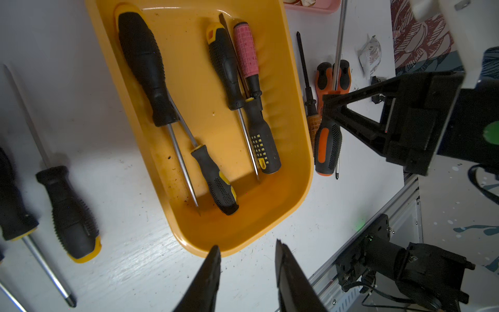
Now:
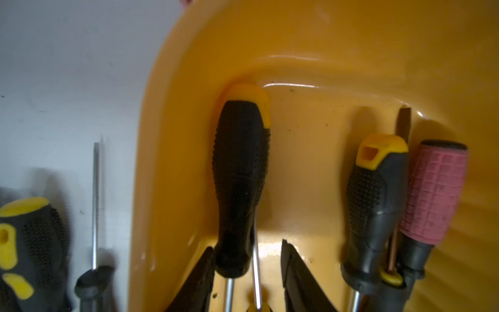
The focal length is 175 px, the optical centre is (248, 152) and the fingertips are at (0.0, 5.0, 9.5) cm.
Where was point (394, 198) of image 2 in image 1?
[227, 51]
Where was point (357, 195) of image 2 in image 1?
[215, 58]
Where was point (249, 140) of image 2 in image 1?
[137, 31]
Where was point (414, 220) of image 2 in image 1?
[245, 66]
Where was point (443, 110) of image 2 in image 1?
[234, 10]
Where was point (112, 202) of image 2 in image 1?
[40, 117]
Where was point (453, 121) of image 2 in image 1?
[241, 15]
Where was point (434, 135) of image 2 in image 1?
[238, 25]
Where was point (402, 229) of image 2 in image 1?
[244, 74]
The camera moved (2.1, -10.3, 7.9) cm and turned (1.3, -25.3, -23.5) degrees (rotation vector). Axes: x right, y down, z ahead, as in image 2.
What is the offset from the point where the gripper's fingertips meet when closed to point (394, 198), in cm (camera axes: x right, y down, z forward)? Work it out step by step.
In image 1: (227, 51)
Lens distortion: small, but non-square pixels can throw off triangulation
Depth ≈ 9.1 cm
Right of the camera ≈ 7.6 cm
Down from the camera ≈ 2.2 cm
From the fingertips = (right, down, depth) − fingertips = (7.6, 2.2, 9.1) − (0.0, 5.0, 9.5) = (7.6, -2.8, -0.4) cm
Between the fingers? no
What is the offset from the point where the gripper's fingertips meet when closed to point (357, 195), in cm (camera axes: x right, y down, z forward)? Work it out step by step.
In image 1: (215, 58)
Lens distortion: small, but non-square pixels can throw off triangulation
Depth ≈ 9.9 cm
Right of the camera = (x − centre x) × depth / focal length = (357 − 248) × 9.9 / 175 = 6.2 cm
Down from the camera = (y − centre y) × depth / focal length = (195 − 152) × 9.9 / 175 = 2.4 cm
From the fingertips = (right, down, depth) − fingertips = (6.2, 2.4, 9.9) − (0.0, 5.0, 9.5) = (6.2, -2.6, 0.4) cm
Between the fingers? no
